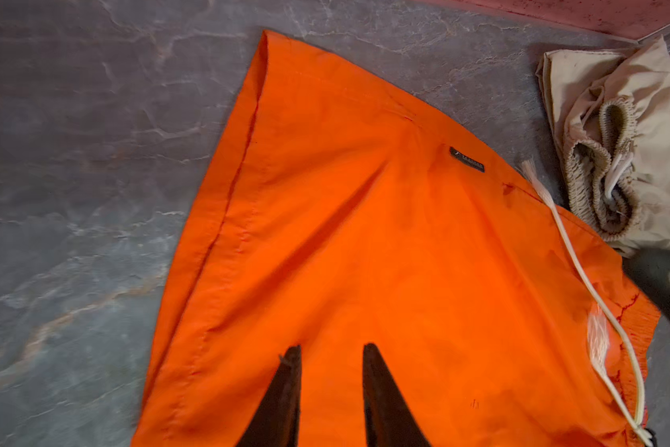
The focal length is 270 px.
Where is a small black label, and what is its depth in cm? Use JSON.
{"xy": [455, 152], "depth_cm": 28.3}
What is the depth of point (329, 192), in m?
0.237
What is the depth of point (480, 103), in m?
0.312
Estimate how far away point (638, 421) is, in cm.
27.8
